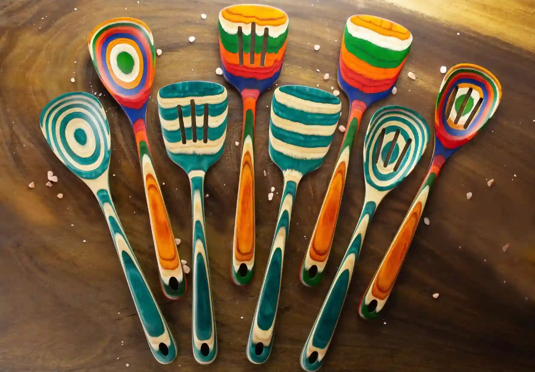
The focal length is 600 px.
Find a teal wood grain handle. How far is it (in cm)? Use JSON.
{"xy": [201, 279], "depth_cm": 64.1}
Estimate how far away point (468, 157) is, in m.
0.719
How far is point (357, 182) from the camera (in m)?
0.703
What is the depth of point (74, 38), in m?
0.706
